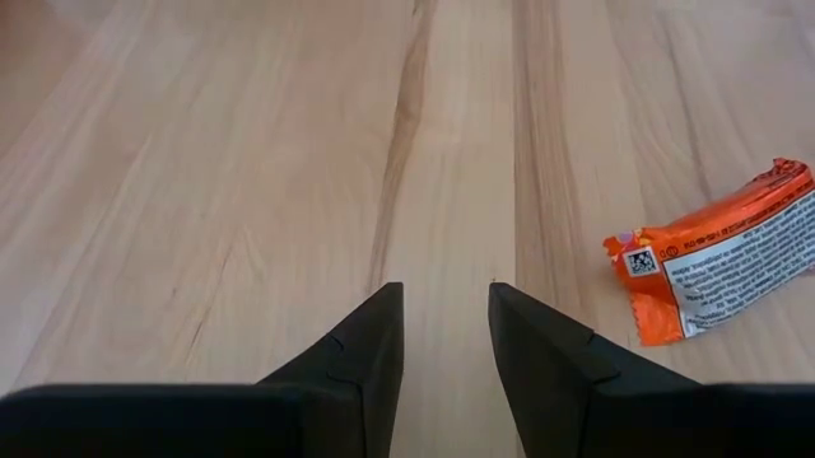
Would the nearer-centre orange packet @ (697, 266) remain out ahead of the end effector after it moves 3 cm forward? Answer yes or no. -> no
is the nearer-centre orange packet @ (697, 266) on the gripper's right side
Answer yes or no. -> yes
